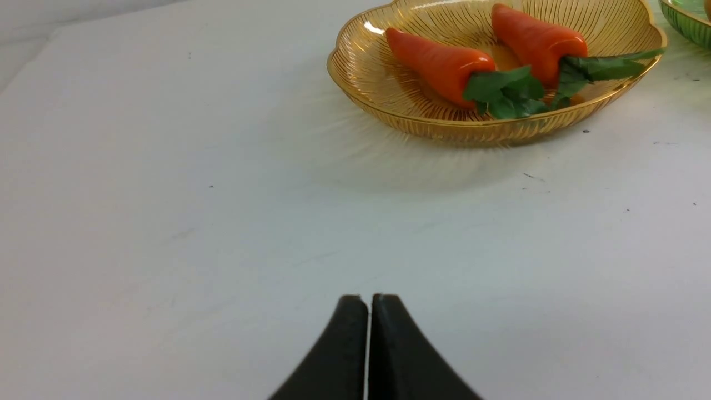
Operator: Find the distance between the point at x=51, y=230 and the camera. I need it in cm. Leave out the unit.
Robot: 35.4
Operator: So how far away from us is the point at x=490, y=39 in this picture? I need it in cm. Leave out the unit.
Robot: 45.0
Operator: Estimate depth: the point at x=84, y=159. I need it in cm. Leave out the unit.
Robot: 41.7
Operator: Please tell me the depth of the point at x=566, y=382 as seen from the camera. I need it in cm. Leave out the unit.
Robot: 22.0
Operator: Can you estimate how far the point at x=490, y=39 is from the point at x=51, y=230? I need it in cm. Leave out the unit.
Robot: 38.5
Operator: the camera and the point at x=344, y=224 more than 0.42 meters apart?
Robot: No.
